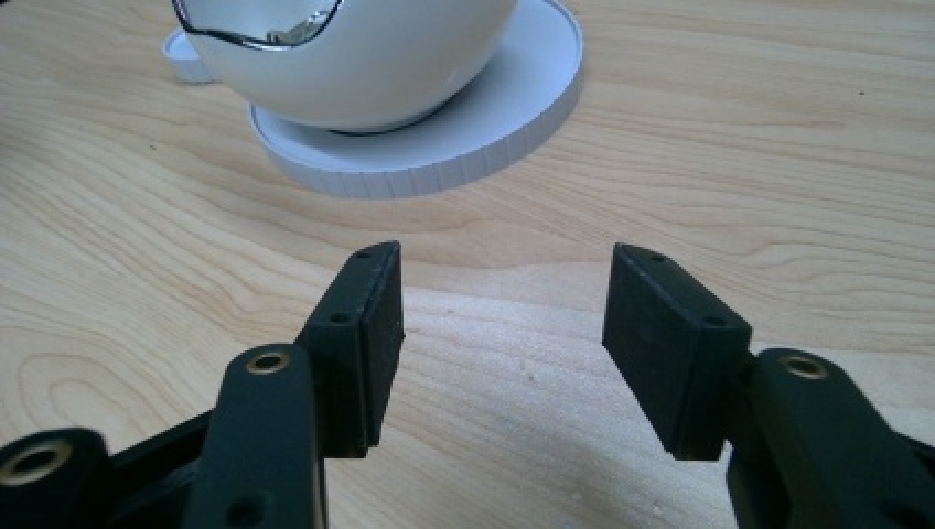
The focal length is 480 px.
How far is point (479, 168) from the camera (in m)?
0.197
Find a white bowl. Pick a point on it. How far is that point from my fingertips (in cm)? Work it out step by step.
Where the fingertips would meet: pixel (504, 292), depth ~ 11.2 cm
White bowl: pixel (356, 78), depth ~ 15.7 cm
Forward = object depth - fingertip depth = 15.7 - 11.2 = 4.5 cm
Right of the fingertips ~ -4.5 cm
Down from the fingertips ~ -6.8 cm
Total distance = sqrt(forward**2 + right**2 + down**2) = sqrt(4.5**2 + (-4.5)**2 + (-6.8)**2) = 9.3 cm
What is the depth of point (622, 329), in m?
0.097
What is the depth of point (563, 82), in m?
0.209
